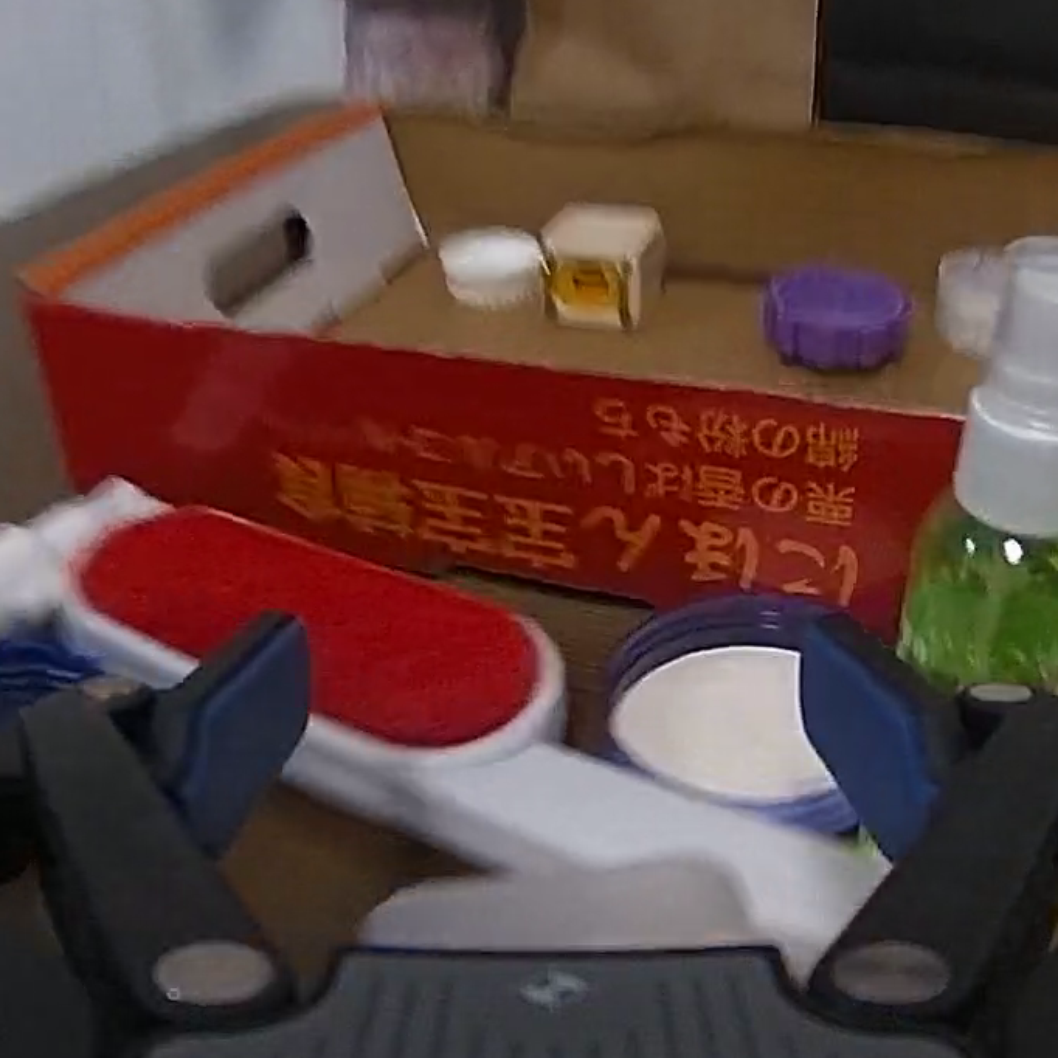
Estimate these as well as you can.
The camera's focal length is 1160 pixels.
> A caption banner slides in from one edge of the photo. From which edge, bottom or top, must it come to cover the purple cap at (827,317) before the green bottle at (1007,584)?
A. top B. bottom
A.
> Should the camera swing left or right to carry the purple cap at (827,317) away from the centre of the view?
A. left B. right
A.
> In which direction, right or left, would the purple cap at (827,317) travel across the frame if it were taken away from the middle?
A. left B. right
B.
